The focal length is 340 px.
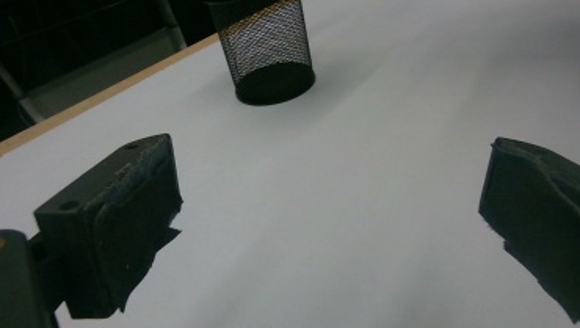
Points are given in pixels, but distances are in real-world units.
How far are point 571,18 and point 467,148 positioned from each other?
0.265 metres

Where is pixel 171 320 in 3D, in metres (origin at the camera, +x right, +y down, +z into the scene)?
(-0.058, 0.077, 0.170)

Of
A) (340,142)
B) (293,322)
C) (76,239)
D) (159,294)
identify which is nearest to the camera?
(76,239)

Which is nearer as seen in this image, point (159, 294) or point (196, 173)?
point (159, 294)

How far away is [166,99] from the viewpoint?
15.12 inches

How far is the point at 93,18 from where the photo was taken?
1.598 meters

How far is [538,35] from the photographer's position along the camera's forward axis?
33.0 centimetres

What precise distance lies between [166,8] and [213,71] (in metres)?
1.557

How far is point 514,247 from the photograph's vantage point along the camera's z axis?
80 millimetres

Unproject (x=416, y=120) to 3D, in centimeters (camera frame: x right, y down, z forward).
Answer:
(9.8, -3.4, 25.9)

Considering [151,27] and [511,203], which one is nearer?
[511,203]

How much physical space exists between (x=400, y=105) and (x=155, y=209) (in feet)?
0.784

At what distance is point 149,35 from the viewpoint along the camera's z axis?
1769 mm

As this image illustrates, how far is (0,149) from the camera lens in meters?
0.413

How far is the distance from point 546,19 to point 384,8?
0.668ft

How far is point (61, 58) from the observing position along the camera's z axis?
1542 millimetres

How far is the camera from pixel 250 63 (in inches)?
12.03

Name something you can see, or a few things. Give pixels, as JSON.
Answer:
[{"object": "mesh cup", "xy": [265, 43]}]
